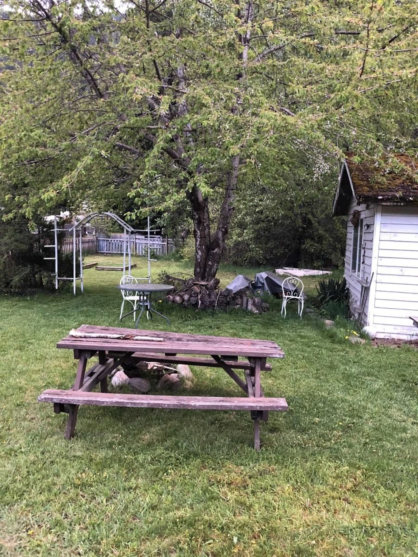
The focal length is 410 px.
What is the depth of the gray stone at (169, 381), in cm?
433.2
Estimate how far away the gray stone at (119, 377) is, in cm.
428.5
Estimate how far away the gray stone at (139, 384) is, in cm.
416.4
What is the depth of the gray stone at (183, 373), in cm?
462.1
